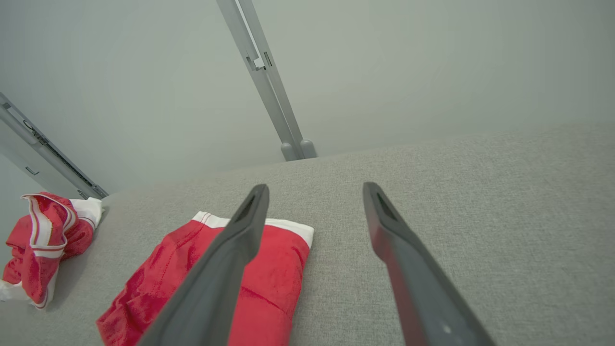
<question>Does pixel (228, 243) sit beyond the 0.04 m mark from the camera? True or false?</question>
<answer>true</answer>
